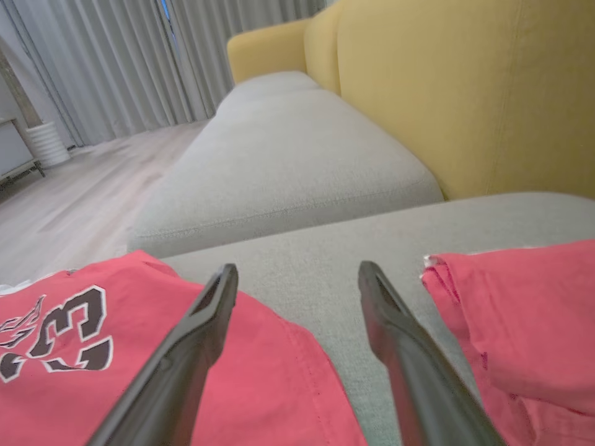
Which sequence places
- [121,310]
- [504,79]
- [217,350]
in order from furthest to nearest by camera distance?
[504,79] > [121,310] > [217,350]

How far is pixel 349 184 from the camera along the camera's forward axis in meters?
0.504

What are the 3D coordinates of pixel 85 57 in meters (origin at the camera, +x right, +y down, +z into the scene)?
(-2.077, -1.617, 3.019)

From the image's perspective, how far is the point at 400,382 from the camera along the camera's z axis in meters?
0.069

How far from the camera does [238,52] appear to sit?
2410 millimetres

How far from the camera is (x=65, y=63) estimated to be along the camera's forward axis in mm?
3012

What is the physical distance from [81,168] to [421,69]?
2.762 metres

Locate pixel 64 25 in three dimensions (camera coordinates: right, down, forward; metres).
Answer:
(-2.188, -1.856, 2.878)

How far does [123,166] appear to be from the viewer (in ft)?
7.450

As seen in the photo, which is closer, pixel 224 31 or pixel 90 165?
pixel 90 165

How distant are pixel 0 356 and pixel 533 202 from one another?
522 mm

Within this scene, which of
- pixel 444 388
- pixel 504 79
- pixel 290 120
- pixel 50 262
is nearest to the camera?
pixel 444 388

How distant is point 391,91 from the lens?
0.744m

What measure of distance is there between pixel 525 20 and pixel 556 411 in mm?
428

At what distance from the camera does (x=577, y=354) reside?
0.414 ft

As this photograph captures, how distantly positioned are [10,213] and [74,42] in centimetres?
203.8

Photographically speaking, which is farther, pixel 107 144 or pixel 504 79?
pixel 107 144

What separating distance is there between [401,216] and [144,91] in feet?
11.746

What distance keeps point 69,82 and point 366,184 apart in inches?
148.87

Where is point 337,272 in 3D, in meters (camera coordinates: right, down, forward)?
(0.035, 0.044, 0.267)

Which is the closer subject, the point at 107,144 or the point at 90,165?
the point at 90,165

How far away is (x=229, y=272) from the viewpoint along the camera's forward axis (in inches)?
3.93

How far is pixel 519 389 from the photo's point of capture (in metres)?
0.124
